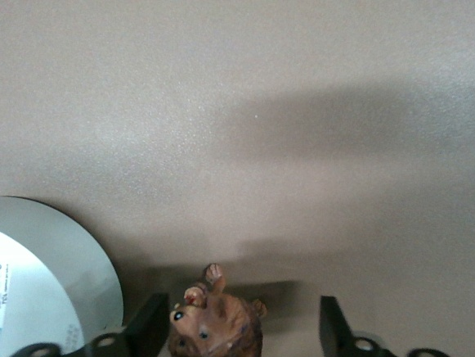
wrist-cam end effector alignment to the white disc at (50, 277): 0.082 metres to the left, 0.031 metres up.
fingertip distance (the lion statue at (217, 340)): 0.061 metres.
